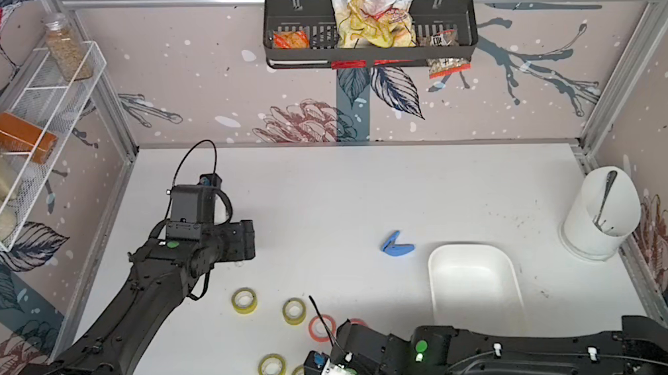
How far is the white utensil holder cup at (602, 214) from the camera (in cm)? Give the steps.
True span ~ 19.3 cm
Endpoints: (581, 257), (624, 170)
Span in the image = sqrt((624 - 581)**2 + (257 - 170)**2) = 97 px
Focal length ~ 480 px
Depth = focal length * true span / span in the image = 480 * 19.3 / 97 = 95.5 cm
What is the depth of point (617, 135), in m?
1.175
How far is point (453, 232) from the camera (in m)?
1.055
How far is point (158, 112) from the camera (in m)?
1.196
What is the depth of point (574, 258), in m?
1.005
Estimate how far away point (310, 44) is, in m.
0.938
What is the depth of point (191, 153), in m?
0.696
